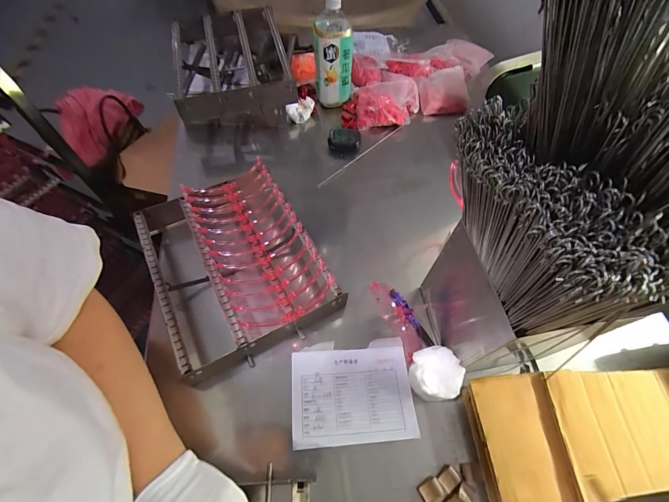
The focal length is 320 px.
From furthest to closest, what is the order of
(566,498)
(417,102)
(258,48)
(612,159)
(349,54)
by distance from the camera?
1. (258,48)
2. (417,102)
3. (349,54)
4. (566,498)
5. (612,159)

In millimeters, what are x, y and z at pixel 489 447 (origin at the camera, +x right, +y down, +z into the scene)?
(202, 256, 415)

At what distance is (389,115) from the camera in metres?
0.78

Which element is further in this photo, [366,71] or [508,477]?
[366,71]

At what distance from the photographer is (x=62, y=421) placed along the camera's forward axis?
0.715 feet

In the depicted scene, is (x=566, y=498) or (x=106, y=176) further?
(x=106, y=176)

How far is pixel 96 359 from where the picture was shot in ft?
1.15

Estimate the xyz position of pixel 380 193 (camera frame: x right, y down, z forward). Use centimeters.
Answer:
(10.0, -12.3, 68.3)

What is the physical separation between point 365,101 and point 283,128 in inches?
8.46

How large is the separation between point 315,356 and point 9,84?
773mm

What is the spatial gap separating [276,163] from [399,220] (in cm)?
31.4

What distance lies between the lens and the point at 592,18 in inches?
8.64

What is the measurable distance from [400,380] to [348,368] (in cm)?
7.9

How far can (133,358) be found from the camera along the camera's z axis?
385 mm

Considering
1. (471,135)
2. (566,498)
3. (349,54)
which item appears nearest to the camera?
(471,135)

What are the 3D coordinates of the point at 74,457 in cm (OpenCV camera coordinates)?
(-18.2, 14.4, 22.1)

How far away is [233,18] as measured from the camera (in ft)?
2.76

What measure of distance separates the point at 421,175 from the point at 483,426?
482 mm

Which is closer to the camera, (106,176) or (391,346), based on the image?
(391,346)

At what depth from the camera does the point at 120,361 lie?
0.37 metres

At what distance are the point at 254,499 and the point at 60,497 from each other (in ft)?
1.00

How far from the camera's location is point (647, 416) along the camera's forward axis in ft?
1.37

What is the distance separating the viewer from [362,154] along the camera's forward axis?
2.407ft
